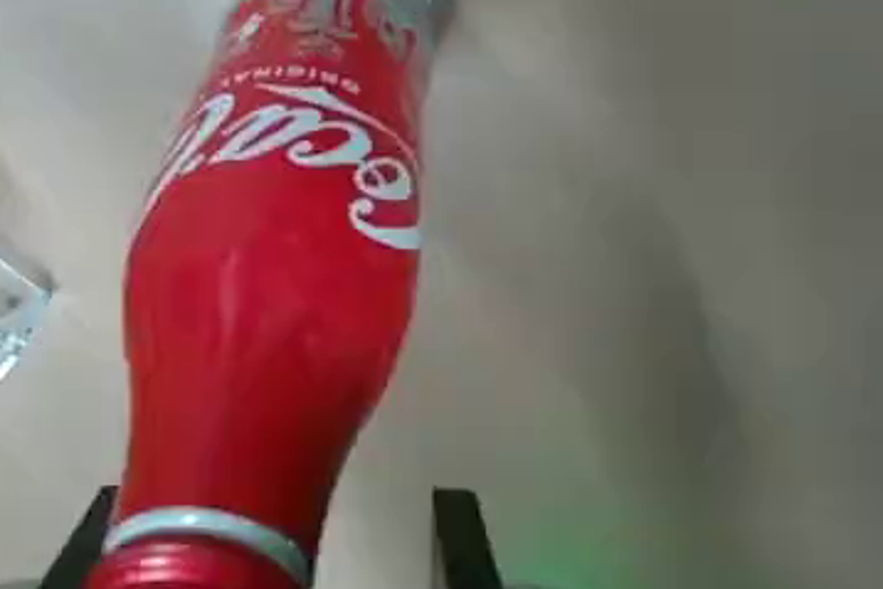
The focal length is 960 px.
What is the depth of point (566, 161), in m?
0.273
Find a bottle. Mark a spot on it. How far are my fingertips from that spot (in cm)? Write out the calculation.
Where the fingertips would meet: at (291, 533), depth ~ 15.6 cm
Bottle: at (275, 252), depth ~ 14.4 cm
Ahead = object depth - fingertip depth = 14.4 - 15.6 = -1.2 cm
Right of the fingertips ~ -0.2 cm
Down from the fingertips ~ -4.6 cm
Straight-line distance = sqrt(ahead**2 + right**2 + down**2) = sqrt((-1.2)**2 + (-0.2)**2 + (-4.6)**2) = 4.8 cm
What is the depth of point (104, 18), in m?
0.266
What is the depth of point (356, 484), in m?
0.378
